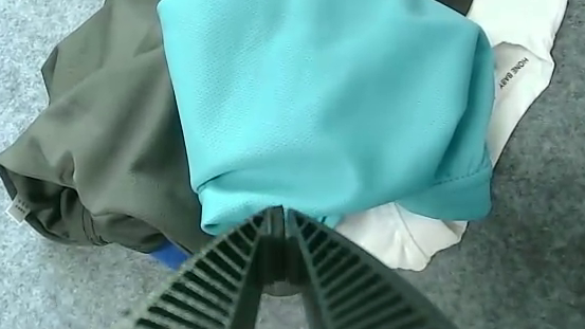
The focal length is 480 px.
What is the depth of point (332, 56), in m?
0.211
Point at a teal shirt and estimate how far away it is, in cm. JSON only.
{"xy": [334, 90], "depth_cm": 20.6}
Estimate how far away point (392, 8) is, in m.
0.224
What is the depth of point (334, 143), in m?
0.201
